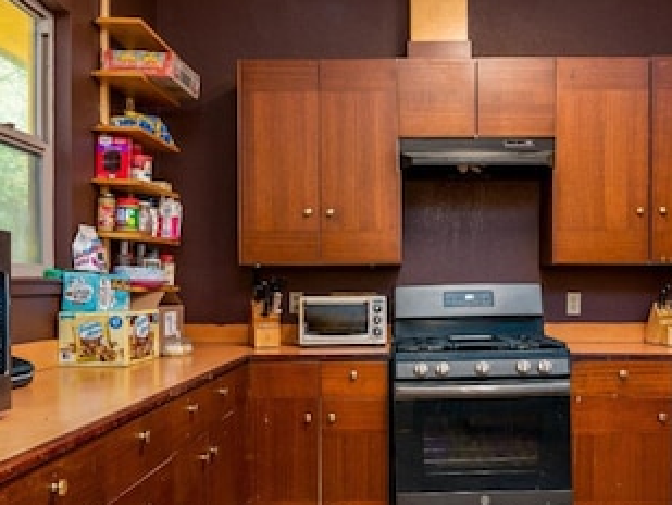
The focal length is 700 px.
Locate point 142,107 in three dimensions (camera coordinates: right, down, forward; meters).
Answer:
(-0.96, -0.72, 3.71)

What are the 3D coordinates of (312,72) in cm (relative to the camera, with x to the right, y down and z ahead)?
(-10, -84, 339)

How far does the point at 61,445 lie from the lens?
140 cm

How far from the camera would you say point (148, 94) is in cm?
351

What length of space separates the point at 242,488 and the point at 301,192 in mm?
1373

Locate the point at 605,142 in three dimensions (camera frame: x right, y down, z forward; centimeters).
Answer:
(128, -52, 327)

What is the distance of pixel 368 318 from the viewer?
10.7 feet

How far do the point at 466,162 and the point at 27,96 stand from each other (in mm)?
1847

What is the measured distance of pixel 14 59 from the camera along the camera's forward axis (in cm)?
279

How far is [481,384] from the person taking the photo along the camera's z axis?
9.53 ft

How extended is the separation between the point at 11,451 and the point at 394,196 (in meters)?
2.32

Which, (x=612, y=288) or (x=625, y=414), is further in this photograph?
(x=612, y=288)

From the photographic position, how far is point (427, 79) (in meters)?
3.36

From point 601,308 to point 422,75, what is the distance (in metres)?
1.50

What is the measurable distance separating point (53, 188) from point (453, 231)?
6.21ft

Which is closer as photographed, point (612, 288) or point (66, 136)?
point (66, 136)

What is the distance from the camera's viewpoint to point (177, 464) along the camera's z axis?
2131 millimetres

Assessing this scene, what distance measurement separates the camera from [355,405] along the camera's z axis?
3.05 m

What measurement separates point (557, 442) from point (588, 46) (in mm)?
2093

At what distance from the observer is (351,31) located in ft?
12.5
